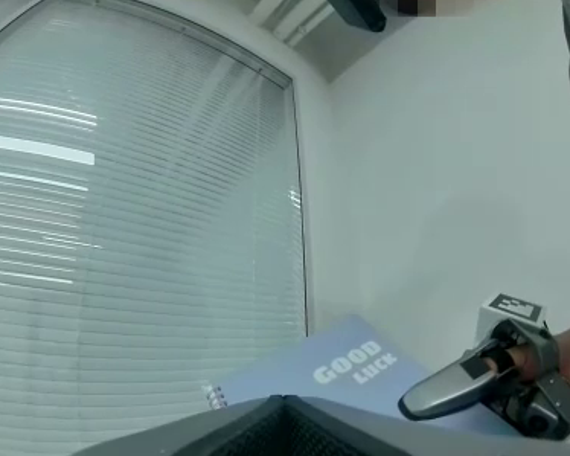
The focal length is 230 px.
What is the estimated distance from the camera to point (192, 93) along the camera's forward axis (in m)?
0.667

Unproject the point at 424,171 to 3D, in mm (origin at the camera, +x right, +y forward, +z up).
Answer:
(493, 775, 220)

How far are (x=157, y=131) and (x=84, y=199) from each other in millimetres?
253

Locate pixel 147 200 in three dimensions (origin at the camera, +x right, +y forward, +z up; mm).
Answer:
(-292, 458, 69)

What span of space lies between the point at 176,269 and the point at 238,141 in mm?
447

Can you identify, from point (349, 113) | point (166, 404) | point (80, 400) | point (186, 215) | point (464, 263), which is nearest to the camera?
point (80, 400)

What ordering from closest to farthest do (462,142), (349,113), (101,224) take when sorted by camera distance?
(101,224) → (462,142) → (349,113)

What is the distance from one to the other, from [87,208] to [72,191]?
0.159ft

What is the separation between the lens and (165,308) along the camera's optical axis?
0.395 meters

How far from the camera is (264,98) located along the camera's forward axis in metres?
0.901

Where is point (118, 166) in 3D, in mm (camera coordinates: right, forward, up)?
(-354, 441, 148)

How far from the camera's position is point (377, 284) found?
77.1 cm

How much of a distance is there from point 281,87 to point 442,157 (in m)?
0.734

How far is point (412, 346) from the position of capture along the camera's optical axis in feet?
1.986

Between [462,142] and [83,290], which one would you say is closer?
[83,290]

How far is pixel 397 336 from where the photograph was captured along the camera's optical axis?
651 millimetres

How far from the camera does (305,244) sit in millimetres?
703

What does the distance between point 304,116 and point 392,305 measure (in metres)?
0.849

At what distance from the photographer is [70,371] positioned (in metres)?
0.242

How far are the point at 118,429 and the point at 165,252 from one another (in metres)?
0.351

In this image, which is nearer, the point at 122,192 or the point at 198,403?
the point at 198,403

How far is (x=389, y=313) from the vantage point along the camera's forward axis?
27.59 inches

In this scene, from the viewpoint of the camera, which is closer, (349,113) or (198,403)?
(198,403)
